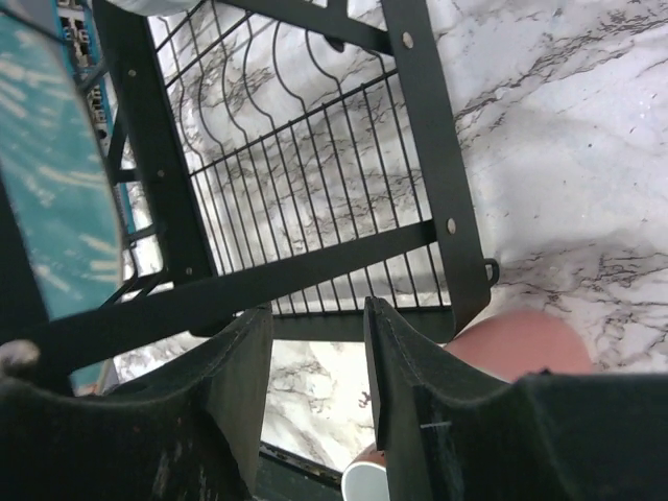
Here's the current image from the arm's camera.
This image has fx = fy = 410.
Please tell me whether the surface at (180,415) or the surface at (255,132) is farther from the camera. Format: JSON
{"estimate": "surface at (255,132)"}

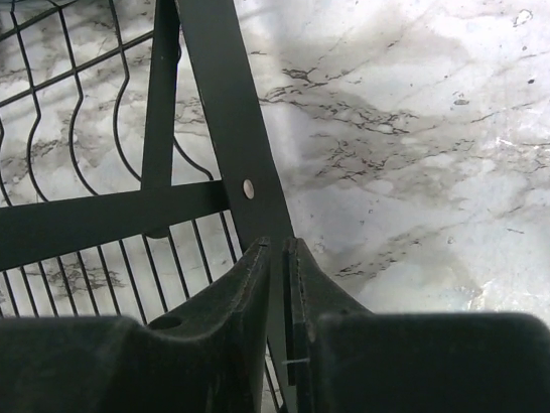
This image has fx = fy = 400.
Please tell me whether the surface at (15,39) or the surface at (229,151) is farther from the camera. Format: JSON
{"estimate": "surface at (15,39)"}

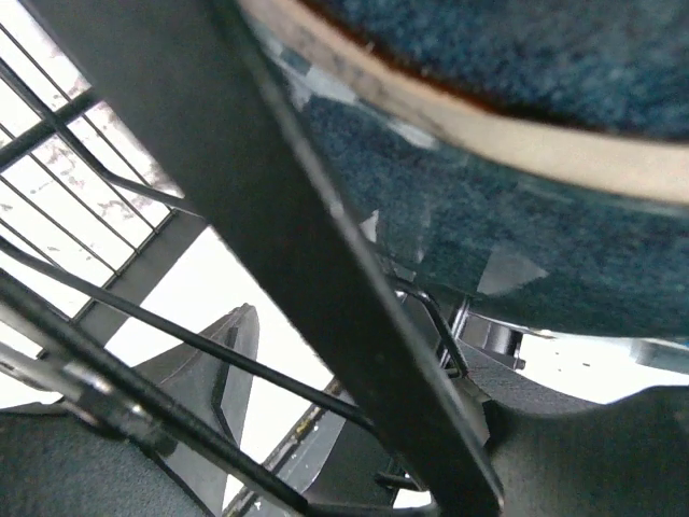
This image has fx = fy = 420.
Please tell me whether the surface at (269,413) or the surface at (153,475) is farther from the camera. Format: JSON
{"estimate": "surface at (269,413)"}

